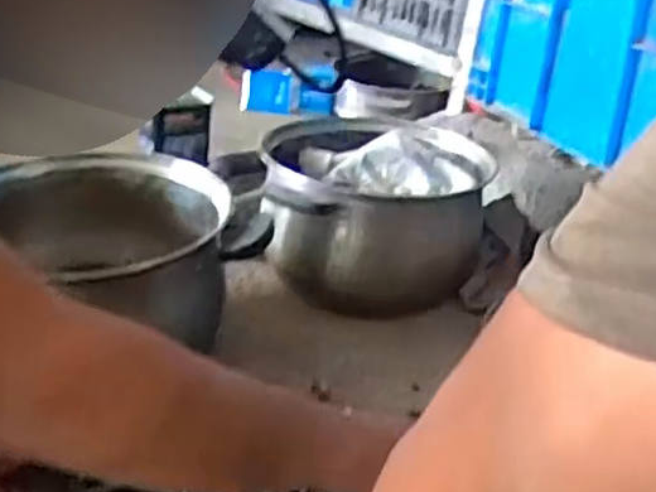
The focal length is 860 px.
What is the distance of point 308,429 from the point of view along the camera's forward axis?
516 millimetres

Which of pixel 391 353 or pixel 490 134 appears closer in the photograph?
pixel 391 353

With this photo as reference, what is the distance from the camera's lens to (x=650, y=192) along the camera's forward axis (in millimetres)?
182

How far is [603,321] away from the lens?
191 millimetres

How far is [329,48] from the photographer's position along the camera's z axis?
182.6 centimetres

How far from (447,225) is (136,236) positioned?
0.351 m

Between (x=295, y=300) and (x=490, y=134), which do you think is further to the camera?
(x=490, y=134)

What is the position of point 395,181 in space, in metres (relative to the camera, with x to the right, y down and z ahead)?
(0.077, -0.074, 0.976)

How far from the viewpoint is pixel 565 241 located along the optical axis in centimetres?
21.8

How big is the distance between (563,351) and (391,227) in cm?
71.2

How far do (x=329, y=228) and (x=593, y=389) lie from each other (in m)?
0.725

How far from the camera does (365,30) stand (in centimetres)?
167.4

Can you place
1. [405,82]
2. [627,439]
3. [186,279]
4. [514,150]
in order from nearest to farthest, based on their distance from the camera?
[627,439]
[186,279]
[514,150]
[405,82]

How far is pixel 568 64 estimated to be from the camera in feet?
3.061

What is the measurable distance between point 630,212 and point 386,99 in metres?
1.426

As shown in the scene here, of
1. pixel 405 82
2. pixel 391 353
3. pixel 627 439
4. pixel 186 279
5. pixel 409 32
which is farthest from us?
pixel 405 82

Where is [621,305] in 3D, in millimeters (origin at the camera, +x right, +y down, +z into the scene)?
(64, 13, 185)

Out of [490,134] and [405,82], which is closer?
[490,134]

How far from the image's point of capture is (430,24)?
5.142 ft

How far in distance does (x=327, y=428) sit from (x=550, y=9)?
0.629 m

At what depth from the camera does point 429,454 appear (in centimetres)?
27.5

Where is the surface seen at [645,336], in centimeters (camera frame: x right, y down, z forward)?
(6.6, 1.9, 17.8)

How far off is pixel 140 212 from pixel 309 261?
20.0 centimetres
